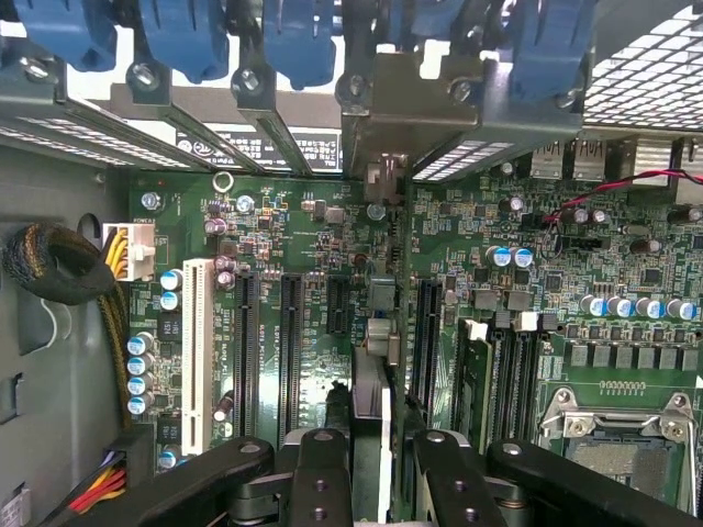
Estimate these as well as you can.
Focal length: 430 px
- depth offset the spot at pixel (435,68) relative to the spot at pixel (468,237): -0.114 m
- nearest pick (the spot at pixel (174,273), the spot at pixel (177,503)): the spot at pixel (177,503)
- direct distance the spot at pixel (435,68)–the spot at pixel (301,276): 0.128 m
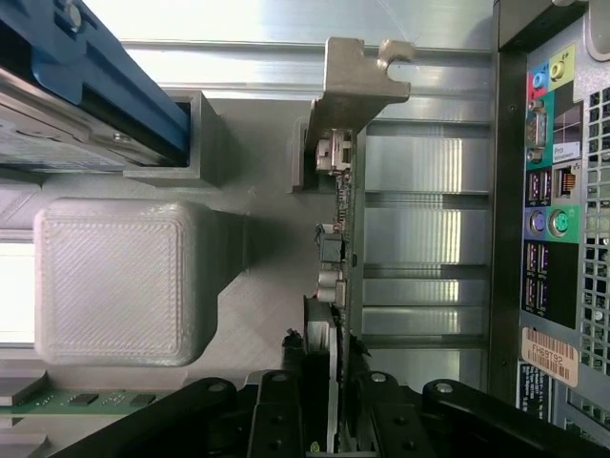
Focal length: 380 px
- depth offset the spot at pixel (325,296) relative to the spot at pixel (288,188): -0.062 m
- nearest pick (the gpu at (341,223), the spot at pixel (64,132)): the spot at pixel (64,132)
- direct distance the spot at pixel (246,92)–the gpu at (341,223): 0.108 m
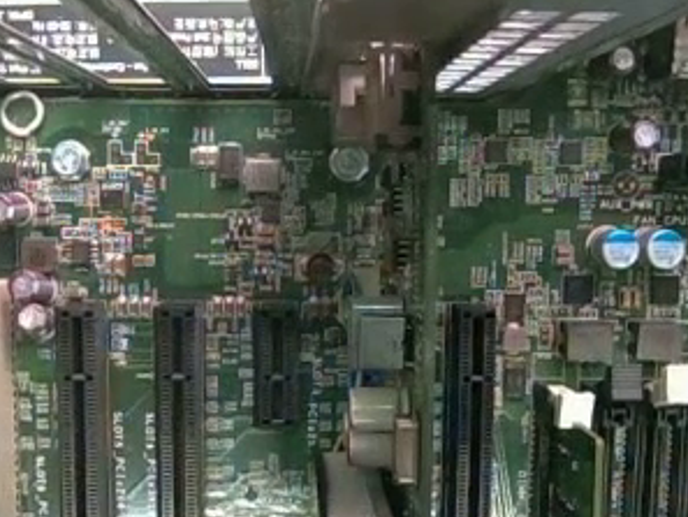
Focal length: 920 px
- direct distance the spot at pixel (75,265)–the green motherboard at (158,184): 0.025 m
